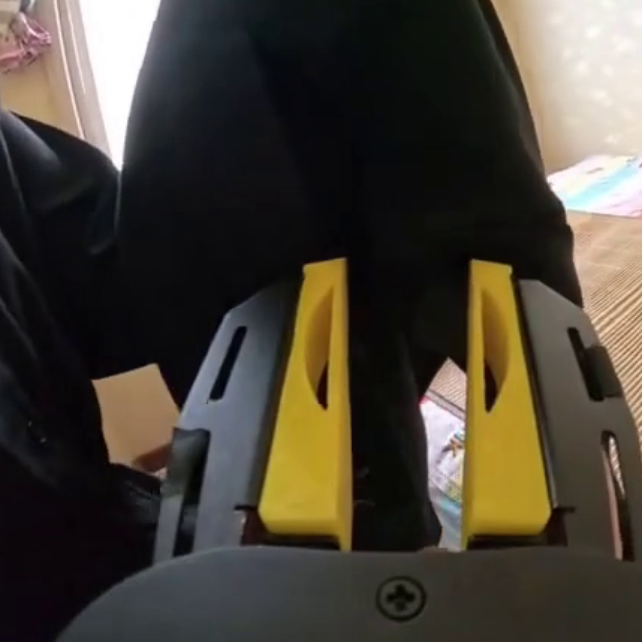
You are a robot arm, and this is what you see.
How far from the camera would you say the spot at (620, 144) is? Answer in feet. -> 5.0
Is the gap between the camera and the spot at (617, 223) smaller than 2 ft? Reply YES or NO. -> NO
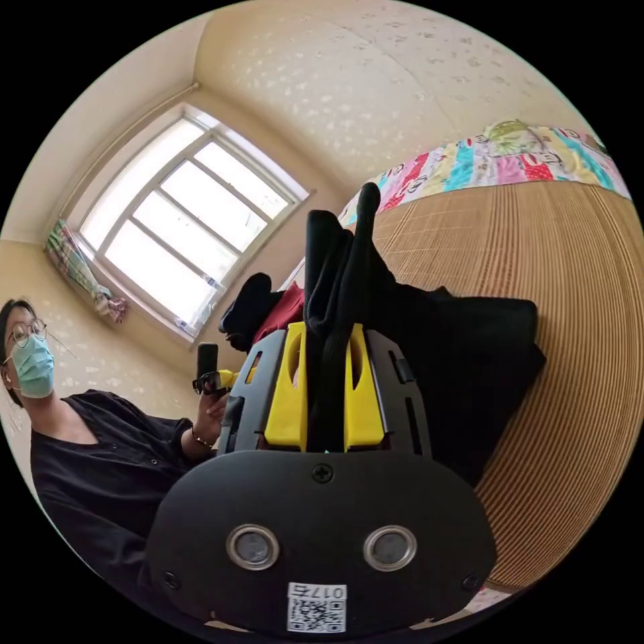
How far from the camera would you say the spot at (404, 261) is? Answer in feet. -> 1.6
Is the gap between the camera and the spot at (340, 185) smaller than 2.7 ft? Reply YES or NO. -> NO
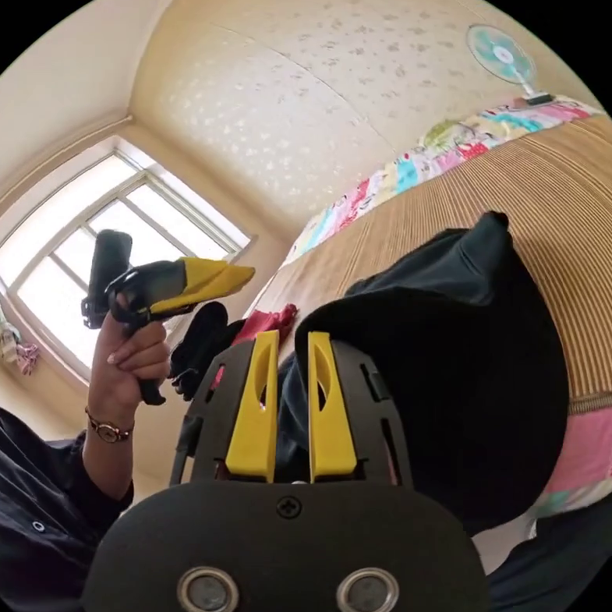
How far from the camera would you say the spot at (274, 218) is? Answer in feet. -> 6.9
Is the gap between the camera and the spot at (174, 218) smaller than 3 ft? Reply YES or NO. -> NO
